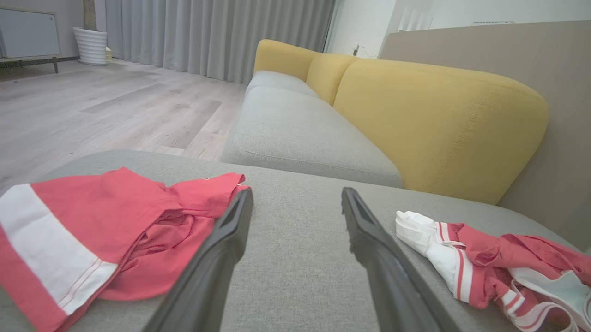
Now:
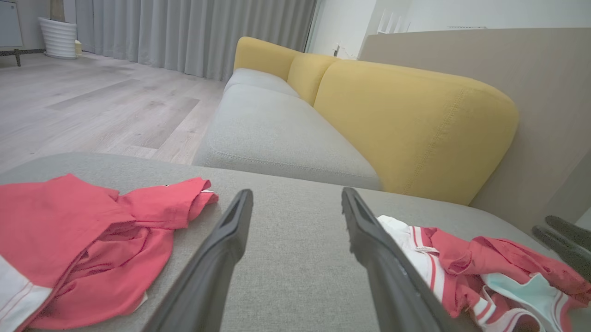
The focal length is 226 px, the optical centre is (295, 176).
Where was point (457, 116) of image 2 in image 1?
[484, 113]
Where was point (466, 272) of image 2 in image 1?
[493, 264]
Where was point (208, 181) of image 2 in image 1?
[242, 176]
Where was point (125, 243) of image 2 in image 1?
[176, 228]
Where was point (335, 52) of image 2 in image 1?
[355, 52]
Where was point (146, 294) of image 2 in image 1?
hidden
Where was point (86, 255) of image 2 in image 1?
[145, 237]
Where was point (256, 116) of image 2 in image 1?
[278, 117]
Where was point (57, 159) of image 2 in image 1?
[104, 156]
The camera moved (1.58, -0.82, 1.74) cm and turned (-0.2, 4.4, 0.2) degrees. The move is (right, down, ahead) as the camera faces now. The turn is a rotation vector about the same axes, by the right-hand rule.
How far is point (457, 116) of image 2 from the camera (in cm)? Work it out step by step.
In image 1: (484, 113)
Lens distortion: small
Corrected for the turn = (484, 113) rotated by (0.2, -4.4, -0.2) degrees = (456, 115)
Disparity in x = 456 - 457 = -1 px, too small to triangulate
Estimated depth ≈ 59.0 cm
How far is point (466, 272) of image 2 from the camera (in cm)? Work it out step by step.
In image 1: (493, 264)
Lens distortion: too large to triangulate
Estimated depth ≈ 25.2 cm
